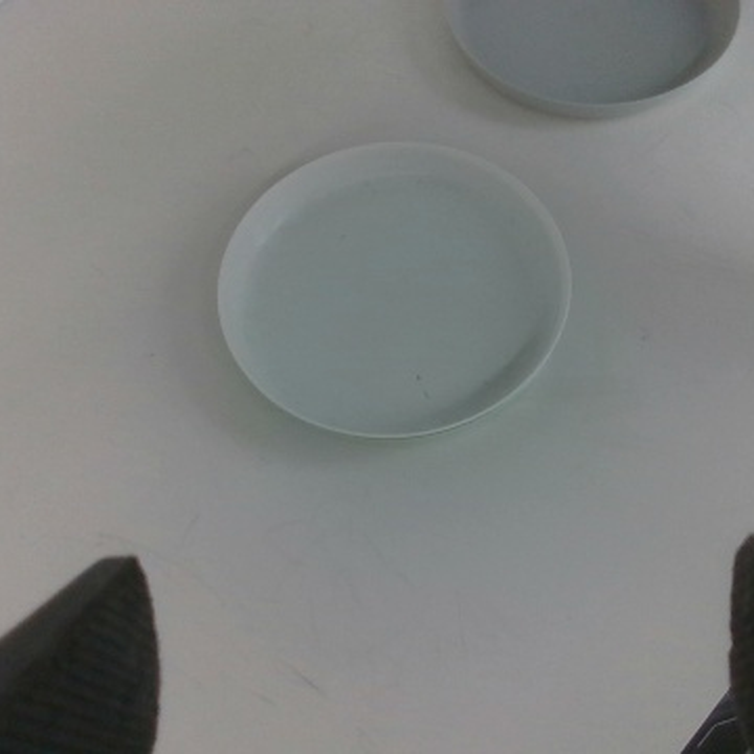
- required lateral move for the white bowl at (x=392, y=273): left
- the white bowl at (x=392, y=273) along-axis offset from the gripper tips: 42.4 centimetres
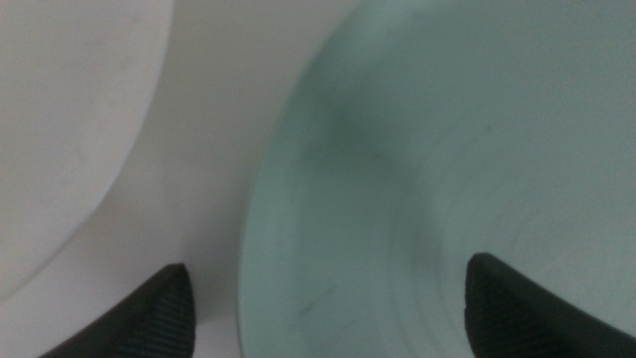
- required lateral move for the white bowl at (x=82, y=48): left
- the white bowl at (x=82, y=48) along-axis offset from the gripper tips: 2.1 centimetres
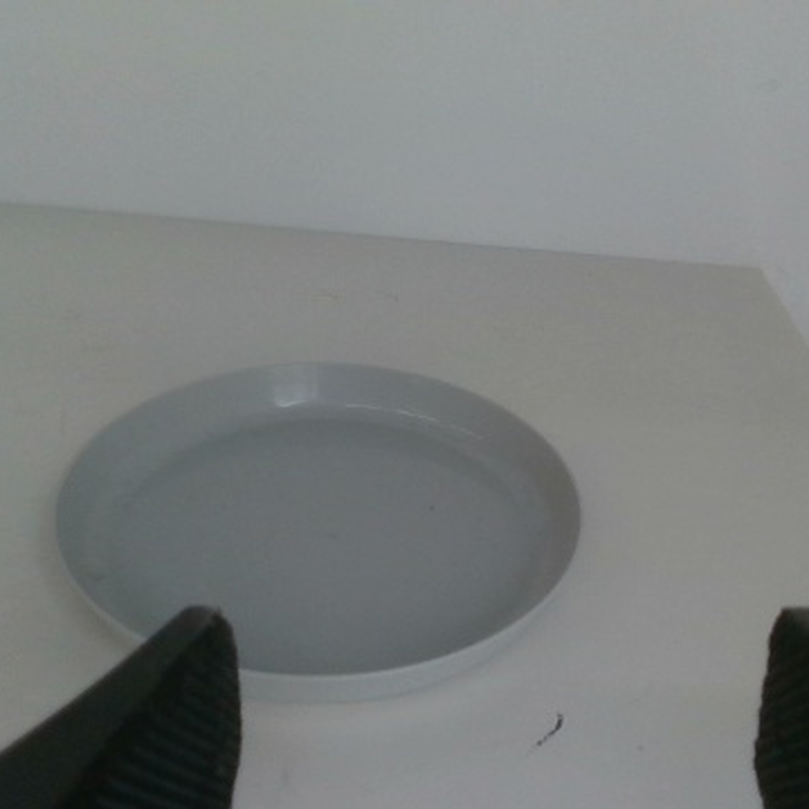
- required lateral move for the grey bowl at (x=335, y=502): left
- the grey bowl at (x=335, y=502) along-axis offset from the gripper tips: 26.5 centimetres
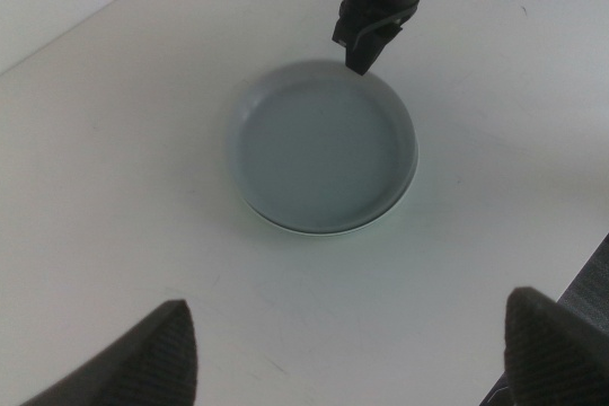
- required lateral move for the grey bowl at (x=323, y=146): left
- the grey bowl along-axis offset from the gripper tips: 41.8 centimetres
